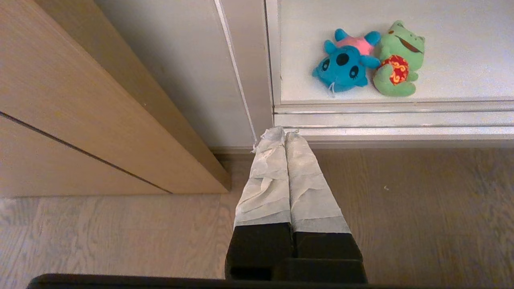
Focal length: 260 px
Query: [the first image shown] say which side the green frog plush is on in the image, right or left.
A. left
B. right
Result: B
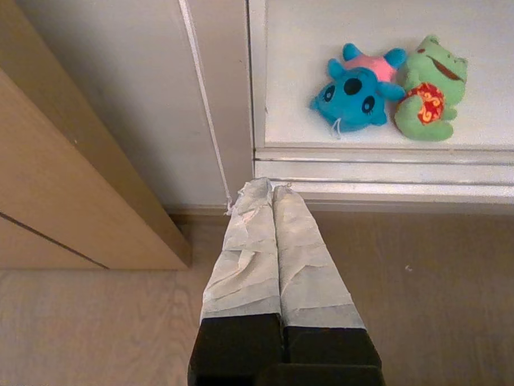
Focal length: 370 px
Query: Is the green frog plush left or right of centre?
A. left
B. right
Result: B
